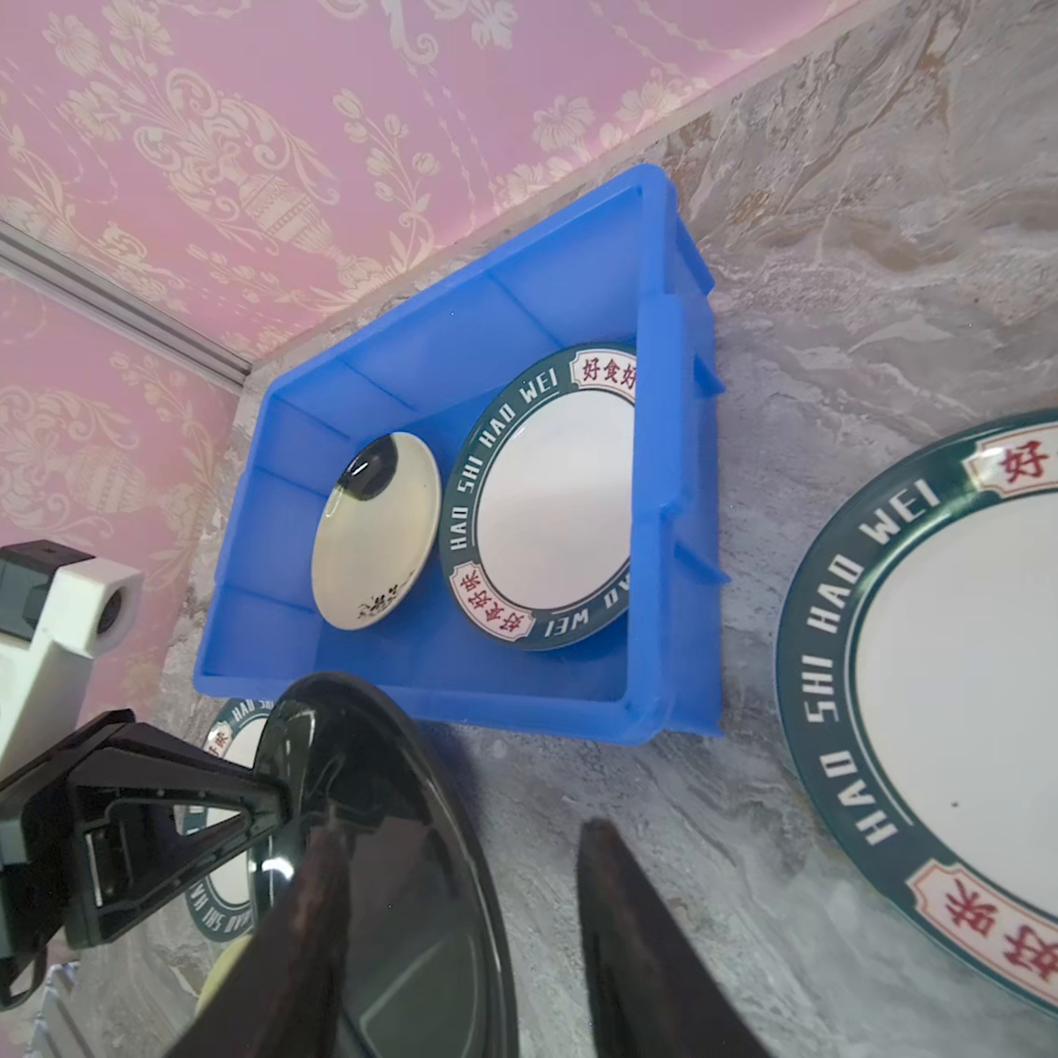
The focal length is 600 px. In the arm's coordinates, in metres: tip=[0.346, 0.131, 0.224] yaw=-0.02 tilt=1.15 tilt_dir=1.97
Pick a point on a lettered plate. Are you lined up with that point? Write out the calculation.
Lettered plate: at (1041, 659)
Spot straight below the gripper: (823, 866)
Gap right in the image ≈ 0.088 m
Gap up in the image ≈ 0.058 m
Image right, in the arm's axes = (cos(yaw), sin(yaw)) = (cos(-0.02), sin(-0.02)) = (1.000, -0.020)
Image up, in the arm's axes = (-sin(yaw), cos(yaw)) = (0.020, 1.000)
Move = gap right · image right + gap up · image up = 0.088 · (1.000, -0.020) + 0.058 · (0.020, 1.000) = (0.089, 0.056) m
New position = tip + move = (0.346, 0.131) + (0.089, 0.056) = (0.435, 0.187) m
Distance to move = √(0.089² + 0.056²) = 0.105 m
Lined up (within 0.02 m)? 0.105 ≥ 0.02, so no
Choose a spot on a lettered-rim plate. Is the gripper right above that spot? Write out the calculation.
Lettered-rim plate: at (929, 883)
Spot straight below the gripper: (823, 866)
Gap right in the image ≈ 0.035 m
Gap up in the image ≈ -0.005 m
Image right, in the arm's axes = (cos(yaw), sin(yaw)) = (cos(-0.02), sin(-0.02)) = (1.000, -0.020)
Image up, in the arm's axes = (-sin(yaw), cos(yaw)) = (0.020, 1.000)
Move = gap right · image right + gap up · image up = 0.035 · (1.000, -0.020) + (-0.005) · (0.020, 1.000) = (0.035, -0.006) m
New position = tip + move = (0.346, 0.131) + (0.035, -0.006) = (0.381, 0.125) m
Distance to move = √(0.035² + (-0.006)²) = 0.036 m
Lined up (within 0.02 m)? 0.036 ≥ 0.02, so no
